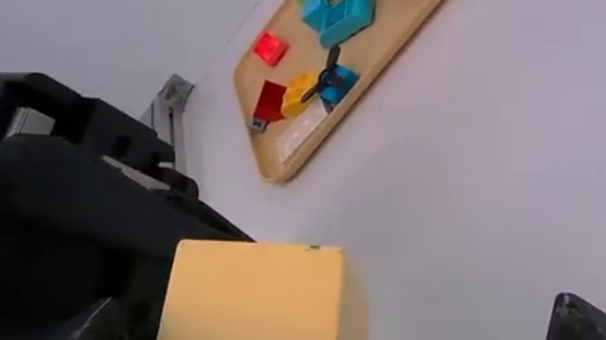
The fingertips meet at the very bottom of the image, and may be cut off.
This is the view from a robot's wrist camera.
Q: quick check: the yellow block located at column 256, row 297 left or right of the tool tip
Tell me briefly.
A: I'm going with left.
